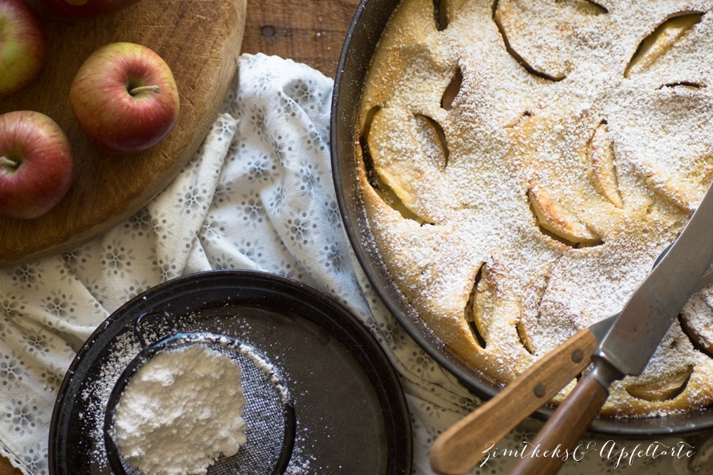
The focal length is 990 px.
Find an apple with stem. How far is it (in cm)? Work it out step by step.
Pixel: (124, 97)
Edges: (104, 46), (145, 149)
Size in the image = sqrt((145 - 104)^2 + (149 - 46)^2) = 111 px
Real size ≈ 6.7 cm
Depth = focal length * real size / size in the image = 990 * 6.7 / 111 = 59.8 cm
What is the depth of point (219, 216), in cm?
64.5
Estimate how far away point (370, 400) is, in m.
0.613
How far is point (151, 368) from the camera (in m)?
0.592
